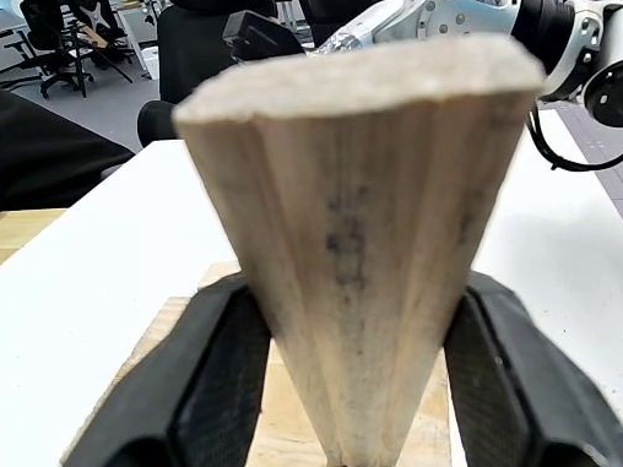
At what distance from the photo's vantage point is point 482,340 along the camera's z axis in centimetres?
6.2

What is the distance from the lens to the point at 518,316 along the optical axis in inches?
2.48

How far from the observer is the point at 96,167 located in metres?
0.81

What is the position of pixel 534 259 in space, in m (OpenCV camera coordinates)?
(0.195, 0.023, 0.309)

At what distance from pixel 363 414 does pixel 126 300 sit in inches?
12.61

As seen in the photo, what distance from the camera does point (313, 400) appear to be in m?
0.10

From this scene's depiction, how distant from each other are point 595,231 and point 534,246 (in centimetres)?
6.4

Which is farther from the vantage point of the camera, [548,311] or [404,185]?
[548,311]

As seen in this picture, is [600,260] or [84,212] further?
[84,212]

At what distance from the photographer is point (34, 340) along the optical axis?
349 millimetres

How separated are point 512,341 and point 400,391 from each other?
4.2 cm

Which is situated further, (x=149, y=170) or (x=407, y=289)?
(x=149, y=170)

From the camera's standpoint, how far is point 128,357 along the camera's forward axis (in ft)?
1.03

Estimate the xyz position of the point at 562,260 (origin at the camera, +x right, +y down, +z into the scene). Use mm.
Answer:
(217, 23, 303)

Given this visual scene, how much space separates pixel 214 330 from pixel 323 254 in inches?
0.91

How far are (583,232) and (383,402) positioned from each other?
325 mm

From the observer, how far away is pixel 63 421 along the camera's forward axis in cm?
28.1

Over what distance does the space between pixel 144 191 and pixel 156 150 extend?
14.0 centimetres

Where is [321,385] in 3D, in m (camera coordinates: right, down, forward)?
(0.003, 0.039, 0.095)

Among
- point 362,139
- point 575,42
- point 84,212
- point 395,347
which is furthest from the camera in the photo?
point 84,212

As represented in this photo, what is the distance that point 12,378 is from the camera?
32.0cm

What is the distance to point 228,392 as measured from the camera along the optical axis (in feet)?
0.22

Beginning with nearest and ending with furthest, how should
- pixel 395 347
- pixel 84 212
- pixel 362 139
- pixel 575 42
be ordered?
pixel 362 139, pixel 395 347, pixel 575 42, pixel 84 212
